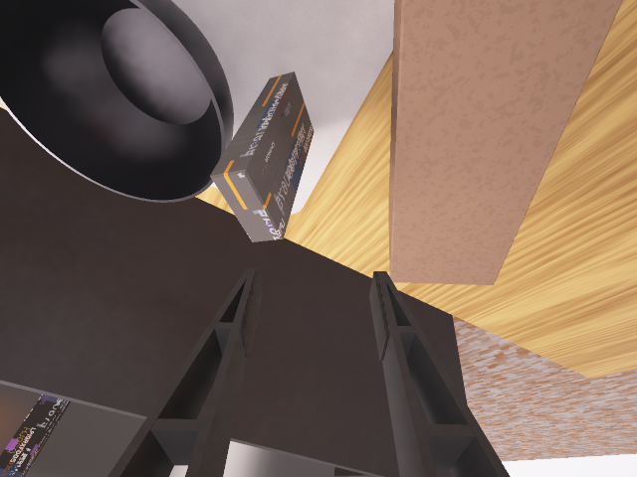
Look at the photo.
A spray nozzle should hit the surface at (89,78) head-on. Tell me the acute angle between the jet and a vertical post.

~47 deg

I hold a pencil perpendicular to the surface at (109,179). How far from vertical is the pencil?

~87 deg

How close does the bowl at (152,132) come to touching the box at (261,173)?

~0.01 meters

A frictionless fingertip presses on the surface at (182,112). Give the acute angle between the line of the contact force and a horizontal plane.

~90 deg

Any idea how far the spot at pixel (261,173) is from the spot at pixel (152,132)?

~0.12 meters

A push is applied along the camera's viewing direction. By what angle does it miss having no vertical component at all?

~42 deg

